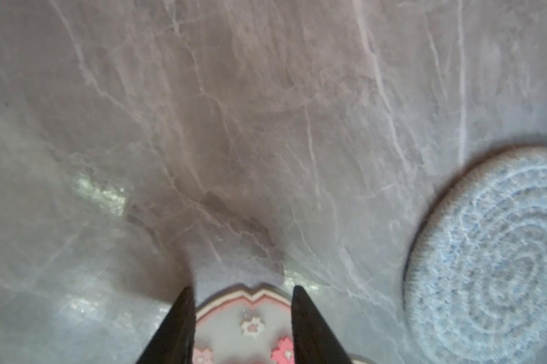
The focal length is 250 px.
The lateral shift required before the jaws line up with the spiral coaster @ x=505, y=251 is 5 inches to the right.
